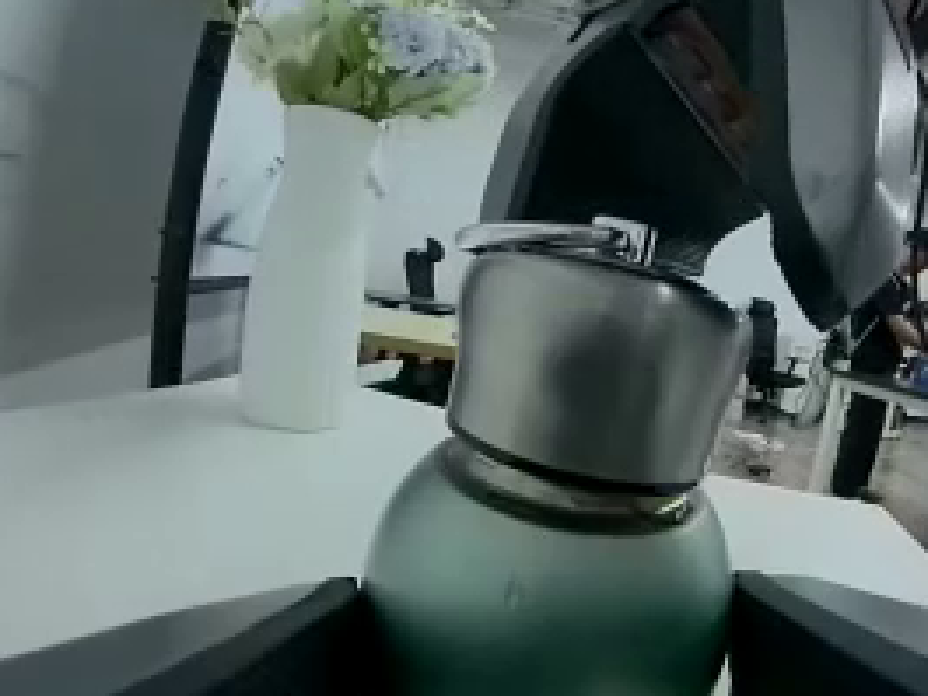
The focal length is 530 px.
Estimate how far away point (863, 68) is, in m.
0.081
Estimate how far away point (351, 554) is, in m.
0.229
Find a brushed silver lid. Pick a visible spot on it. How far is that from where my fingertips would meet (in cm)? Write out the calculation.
Where the fingertips would meet: at (579, 561), depth ≈ 11.0 cm
Brushed silver lid: at (579, 361), depth ≈ 8.8 cm
Ahead = object depth − fingertip depth = 8.8 − 11.0 = -2.2 cm
Right of the fingertips ≈ -0.2 cm
Down from the fingertips ≈ -4.6 cm
Total distance = √(ahead² + right² + down²) = √((-2.2)² + (-0.2)² + (-4.6)²) = 5.1 cm
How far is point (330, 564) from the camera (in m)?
0.217
